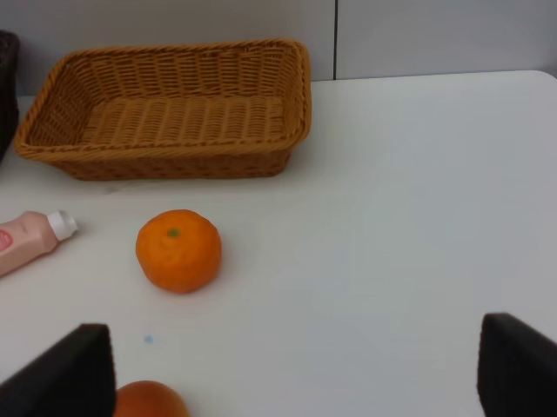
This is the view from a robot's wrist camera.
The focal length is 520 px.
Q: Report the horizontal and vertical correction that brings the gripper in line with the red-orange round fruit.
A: left by 8.7 centimeters; down by 16.5 centimeters
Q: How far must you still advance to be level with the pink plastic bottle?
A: 32.5 centimeters
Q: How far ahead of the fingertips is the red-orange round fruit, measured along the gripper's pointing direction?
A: 16.8 centimeters
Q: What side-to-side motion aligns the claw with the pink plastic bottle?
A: left by 23.0 centimeters
